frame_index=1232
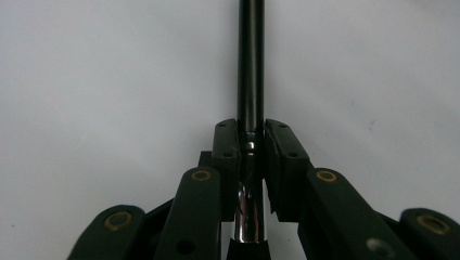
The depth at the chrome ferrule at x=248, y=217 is 8.4 centimetres.
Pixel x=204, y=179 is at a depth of 6.7 centimetres.
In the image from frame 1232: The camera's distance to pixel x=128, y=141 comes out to 11.1 centimetres.
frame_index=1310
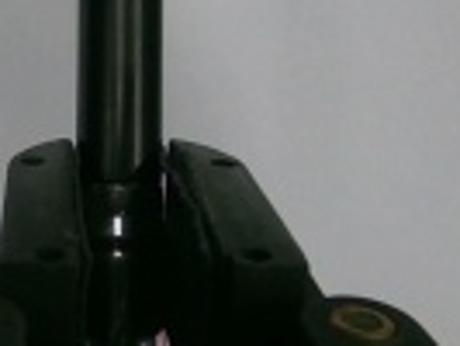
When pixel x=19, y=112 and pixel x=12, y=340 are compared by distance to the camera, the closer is pixel x=12, y=340.
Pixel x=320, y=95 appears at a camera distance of 19.5 centimetres.
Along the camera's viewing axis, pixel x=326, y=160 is 19.3 centimetres out.
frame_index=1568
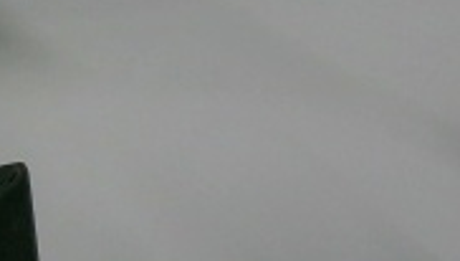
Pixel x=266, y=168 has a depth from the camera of 20.4 centimetres.
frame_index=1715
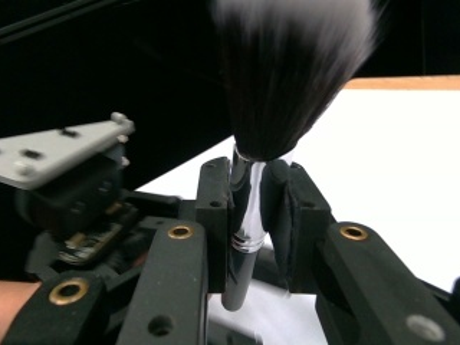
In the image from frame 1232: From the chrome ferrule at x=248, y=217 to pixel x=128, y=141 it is 6.6 centimetres.
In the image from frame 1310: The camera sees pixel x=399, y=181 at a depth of 20.3 centimetres.
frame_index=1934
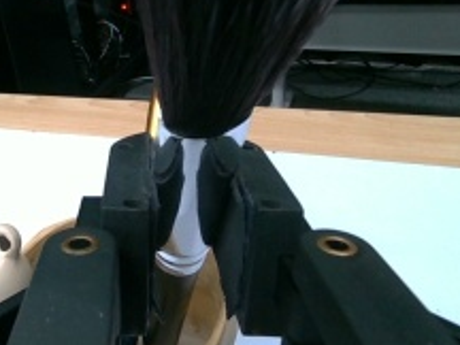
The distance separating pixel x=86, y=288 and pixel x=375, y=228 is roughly 23.0 centimetres.
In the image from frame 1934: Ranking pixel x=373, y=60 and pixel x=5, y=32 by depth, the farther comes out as pixel x=373, y=60.
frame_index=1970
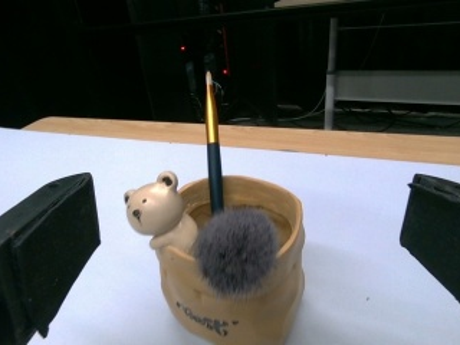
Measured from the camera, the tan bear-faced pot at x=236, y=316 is 14.6 centimetres away.
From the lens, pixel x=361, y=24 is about 137.5 centimetres away.
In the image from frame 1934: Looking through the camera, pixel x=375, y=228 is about 26.9 centimetres away.
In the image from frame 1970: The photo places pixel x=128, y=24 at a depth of 121.1 centimetres.
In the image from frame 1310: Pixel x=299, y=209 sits 18.8 centimetres from the camera.
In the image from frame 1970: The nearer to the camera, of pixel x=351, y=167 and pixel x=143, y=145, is pixel x=351, y=167.
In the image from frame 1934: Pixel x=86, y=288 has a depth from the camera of 6.0 centimetres.
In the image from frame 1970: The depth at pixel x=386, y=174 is 29.6 centimetres.
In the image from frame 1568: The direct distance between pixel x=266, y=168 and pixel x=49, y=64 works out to 12.1 centimetres.
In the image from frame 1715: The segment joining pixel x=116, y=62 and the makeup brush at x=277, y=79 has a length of 105.2 centimetres.
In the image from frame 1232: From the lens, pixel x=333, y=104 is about 11.5 centimetres away.
